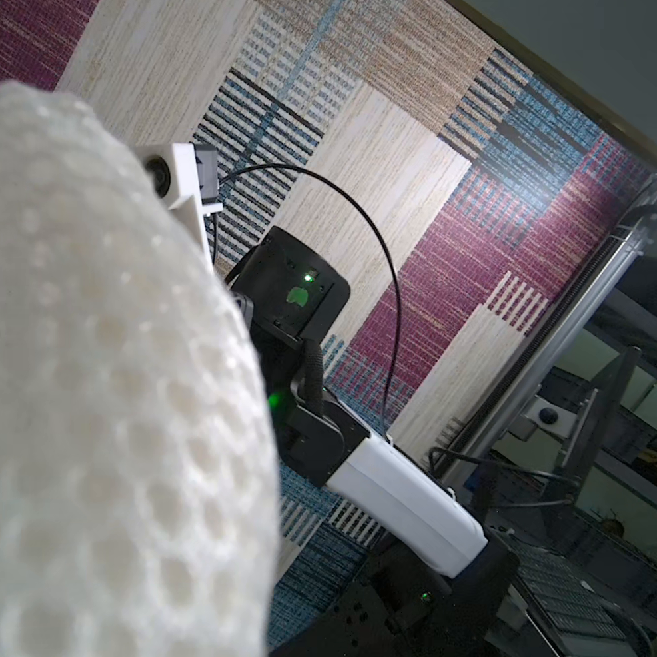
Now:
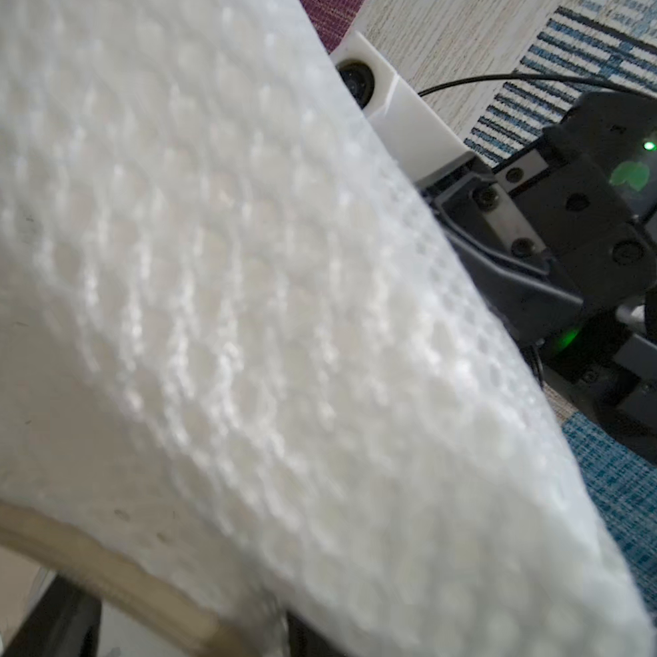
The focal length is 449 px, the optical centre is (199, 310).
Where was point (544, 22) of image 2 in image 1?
[222, 78]
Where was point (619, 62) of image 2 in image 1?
[271, 118]
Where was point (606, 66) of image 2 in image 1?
[263, 120]
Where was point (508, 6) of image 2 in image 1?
[197, 60]
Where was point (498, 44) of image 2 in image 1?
[191, 90]
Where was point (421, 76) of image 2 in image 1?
[137, 109]
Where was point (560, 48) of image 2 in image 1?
[234, 101]
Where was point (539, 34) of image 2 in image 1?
[219, 88]
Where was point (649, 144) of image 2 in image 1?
moved
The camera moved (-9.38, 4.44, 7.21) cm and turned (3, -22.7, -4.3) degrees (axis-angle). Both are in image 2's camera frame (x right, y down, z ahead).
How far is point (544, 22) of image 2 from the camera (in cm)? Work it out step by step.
In image 1: (222, 78)
Lens distortion: small, but non-square pixels can throw off triangulation
Estimated depth: about 50.7 cm
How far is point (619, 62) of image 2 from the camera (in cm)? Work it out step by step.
In image 1: (271, 118)
Lens distortion: small, but non-square pixels can throw off triangulation
Estimated depth: about 48.4 cm
